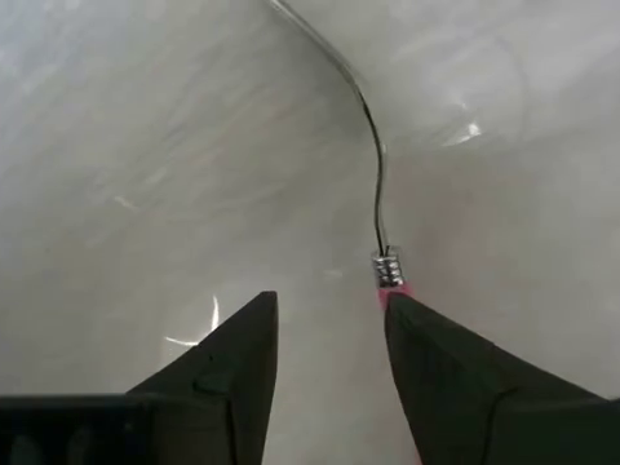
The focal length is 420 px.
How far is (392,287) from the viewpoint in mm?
137

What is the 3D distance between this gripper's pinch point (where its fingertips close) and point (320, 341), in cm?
4.0

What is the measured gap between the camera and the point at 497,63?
0.120 m

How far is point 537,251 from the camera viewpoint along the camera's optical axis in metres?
0.131

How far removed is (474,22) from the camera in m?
0.118

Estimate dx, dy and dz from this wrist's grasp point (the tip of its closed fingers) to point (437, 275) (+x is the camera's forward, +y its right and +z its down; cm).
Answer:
(2.6, 3.5, -0.6)

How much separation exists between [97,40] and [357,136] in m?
0.086

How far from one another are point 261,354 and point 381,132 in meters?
0.078

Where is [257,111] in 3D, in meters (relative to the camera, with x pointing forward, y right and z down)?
(0.129, -0.016, -0.037)

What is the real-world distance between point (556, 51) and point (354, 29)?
0.184 feet

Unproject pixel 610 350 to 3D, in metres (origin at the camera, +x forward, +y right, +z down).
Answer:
(0.137, 0.097, 0.038)

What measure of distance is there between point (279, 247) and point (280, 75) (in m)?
0.054

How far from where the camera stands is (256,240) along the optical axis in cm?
13.8

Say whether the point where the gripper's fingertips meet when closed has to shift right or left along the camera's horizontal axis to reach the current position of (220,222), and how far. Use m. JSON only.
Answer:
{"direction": "left", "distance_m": 0.036}

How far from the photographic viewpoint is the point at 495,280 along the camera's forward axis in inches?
5.31

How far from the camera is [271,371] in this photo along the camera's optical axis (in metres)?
0.092

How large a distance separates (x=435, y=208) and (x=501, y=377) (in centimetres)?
7.4

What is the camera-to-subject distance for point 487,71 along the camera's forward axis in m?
0.121

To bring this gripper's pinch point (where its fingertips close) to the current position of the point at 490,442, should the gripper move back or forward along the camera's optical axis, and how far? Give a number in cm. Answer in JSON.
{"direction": "back", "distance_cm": 5.0}

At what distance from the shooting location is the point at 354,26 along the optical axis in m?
0.121

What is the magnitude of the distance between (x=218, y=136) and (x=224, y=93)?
13mm

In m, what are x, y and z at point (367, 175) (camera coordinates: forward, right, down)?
(0.130, 0.018, -0.018)
